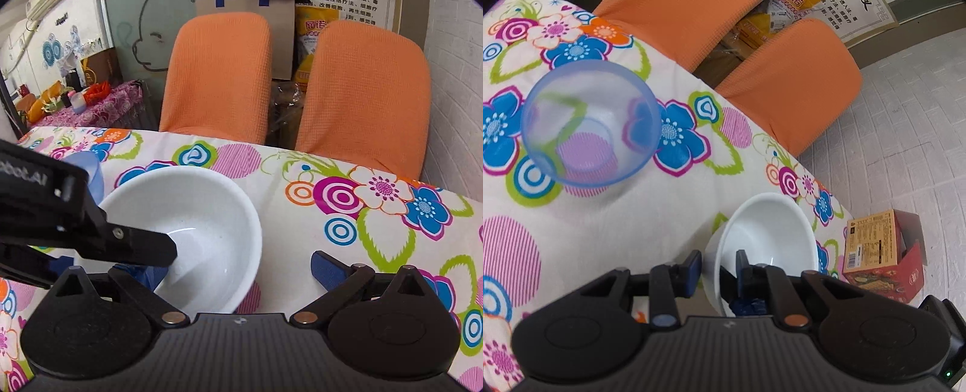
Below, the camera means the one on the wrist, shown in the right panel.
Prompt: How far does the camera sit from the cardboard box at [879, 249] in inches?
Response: 13.2 inches.

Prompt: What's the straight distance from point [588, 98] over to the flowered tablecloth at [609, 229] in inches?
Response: 4.6 inches.

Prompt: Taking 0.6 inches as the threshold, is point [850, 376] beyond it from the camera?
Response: Yes.

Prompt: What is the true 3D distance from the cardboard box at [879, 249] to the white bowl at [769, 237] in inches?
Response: 10.8 inches.

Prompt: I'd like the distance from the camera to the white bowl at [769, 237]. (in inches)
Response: 7.9 inches.

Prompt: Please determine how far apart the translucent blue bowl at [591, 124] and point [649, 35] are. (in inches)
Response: 21.0 inches.

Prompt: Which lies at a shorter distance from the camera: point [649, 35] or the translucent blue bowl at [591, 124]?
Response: The translucent blue bowl at [591, 124].

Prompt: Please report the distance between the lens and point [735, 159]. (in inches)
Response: 10.1 inches.

